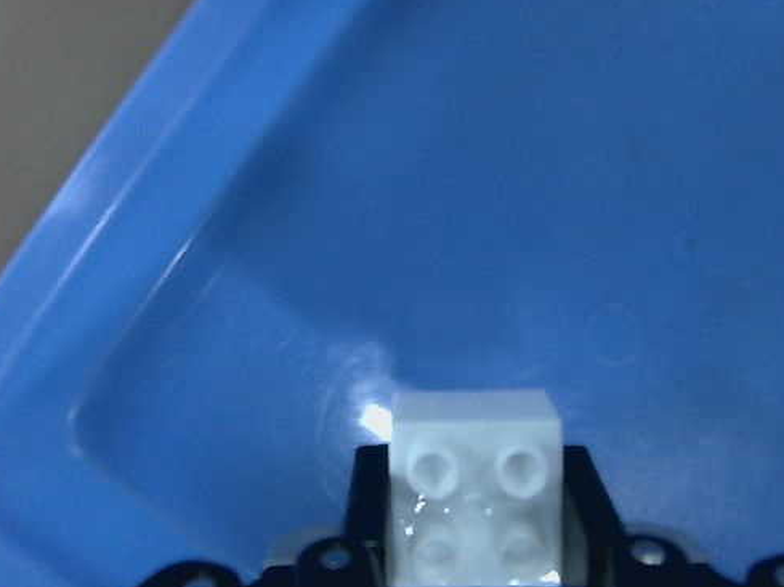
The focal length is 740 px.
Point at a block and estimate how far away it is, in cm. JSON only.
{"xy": [476, 509], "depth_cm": 12.9}
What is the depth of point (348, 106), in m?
0.200
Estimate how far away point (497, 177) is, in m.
0.199
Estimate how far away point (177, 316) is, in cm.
20.6
